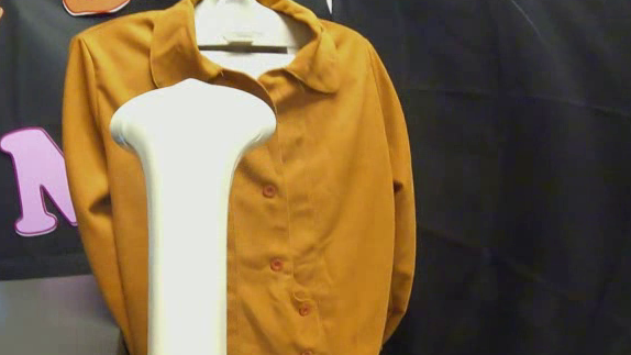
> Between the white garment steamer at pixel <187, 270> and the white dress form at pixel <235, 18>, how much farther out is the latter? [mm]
290
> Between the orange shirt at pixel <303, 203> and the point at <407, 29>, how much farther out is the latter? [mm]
494
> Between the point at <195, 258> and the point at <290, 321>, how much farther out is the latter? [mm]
296
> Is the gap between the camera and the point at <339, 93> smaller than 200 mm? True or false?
False.
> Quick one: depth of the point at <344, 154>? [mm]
446
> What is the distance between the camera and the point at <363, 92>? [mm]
461
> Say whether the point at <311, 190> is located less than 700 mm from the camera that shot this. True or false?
True.
